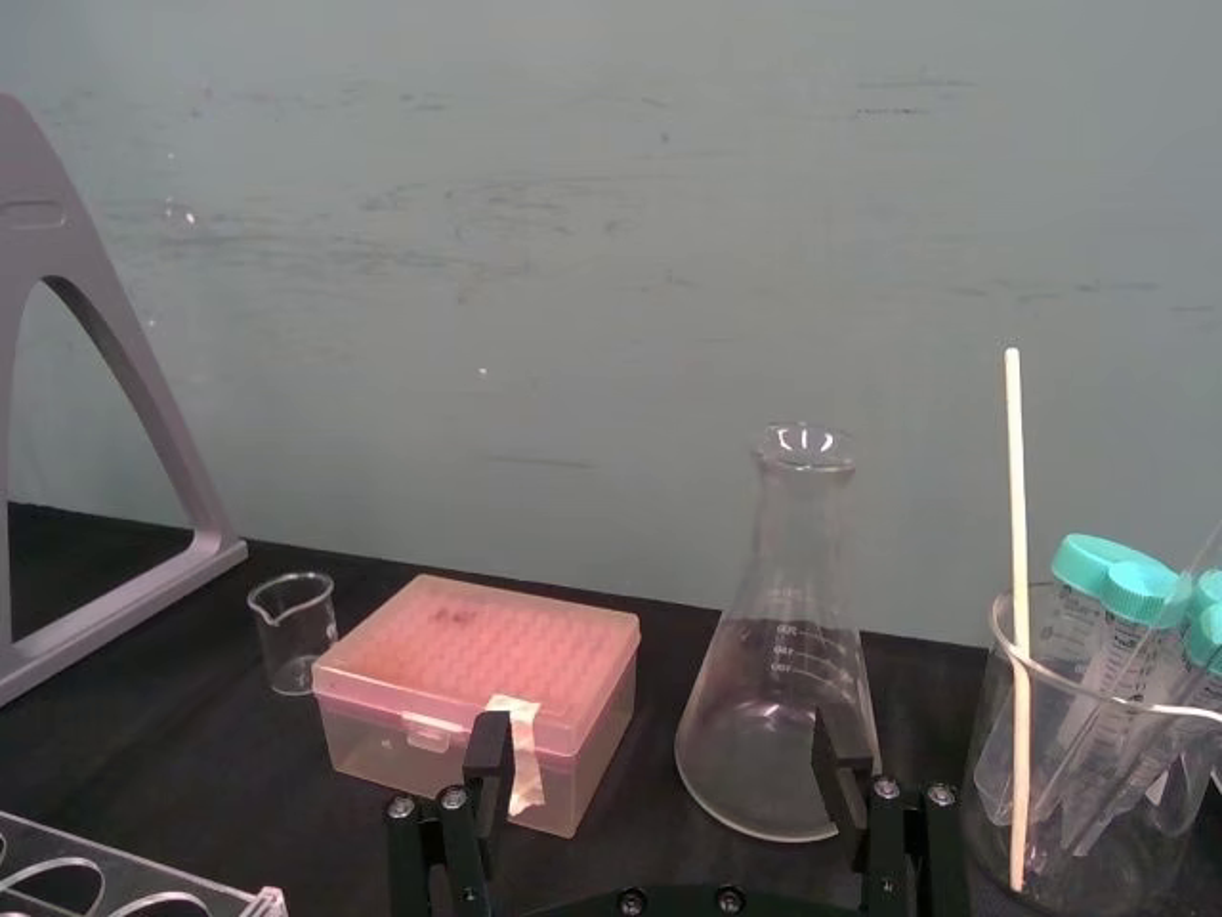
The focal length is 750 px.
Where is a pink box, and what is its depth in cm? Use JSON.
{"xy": [405, 686], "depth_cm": 29.5}
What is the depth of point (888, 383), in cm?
61.3
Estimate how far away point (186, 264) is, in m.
0.772
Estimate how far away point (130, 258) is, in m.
0.791
